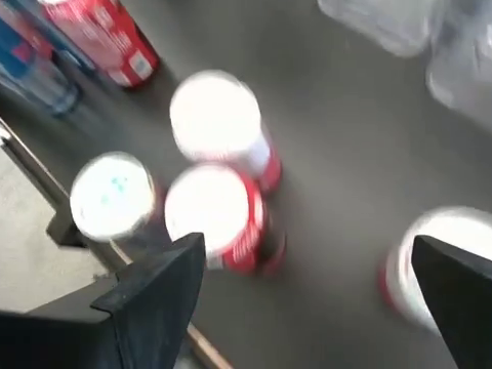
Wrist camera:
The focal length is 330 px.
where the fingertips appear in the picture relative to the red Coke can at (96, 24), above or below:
Below
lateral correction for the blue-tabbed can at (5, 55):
0.28 m left
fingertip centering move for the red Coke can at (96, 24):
0.19 m left, 0.09 m up
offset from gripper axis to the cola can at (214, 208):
0.05 m left, 0.03 m down
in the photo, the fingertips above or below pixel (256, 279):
Above
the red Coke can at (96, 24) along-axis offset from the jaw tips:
0.25 m
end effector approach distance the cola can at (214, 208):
0.10 m
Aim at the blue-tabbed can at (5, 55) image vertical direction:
Up
